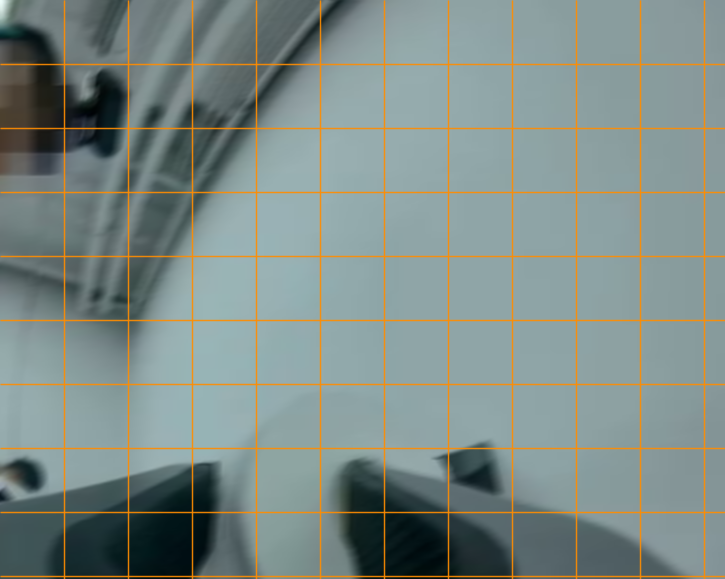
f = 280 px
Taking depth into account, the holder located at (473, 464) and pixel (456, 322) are 16.3 centimeters apart.
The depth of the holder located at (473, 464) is 21.2 centimeters.
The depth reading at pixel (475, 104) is 41.5 centimeters.
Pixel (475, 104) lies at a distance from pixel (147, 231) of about 210.9 centimeters.
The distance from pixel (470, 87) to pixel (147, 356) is 182.1 centimeters.
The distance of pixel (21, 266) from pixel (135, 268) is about 100.8 centimeters.
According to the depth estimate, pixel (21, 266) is 123.0 centimeters from the camera.
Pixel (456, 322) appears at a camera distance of 33.8 centimeters.
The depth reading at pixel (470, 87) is 43.1 centimeters.
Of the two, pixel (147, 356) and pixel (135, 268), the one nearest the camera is pixel (147, 356).
